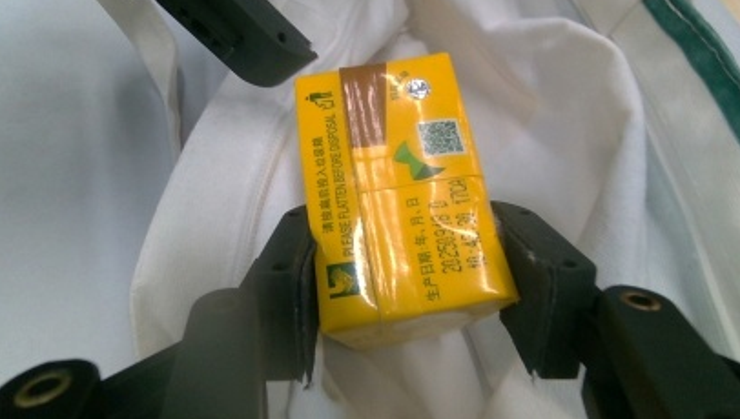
Depth of the surface at x=312, y=237 from the viewer?
7.7 centimetres
is there a yellow drink carton here
yes
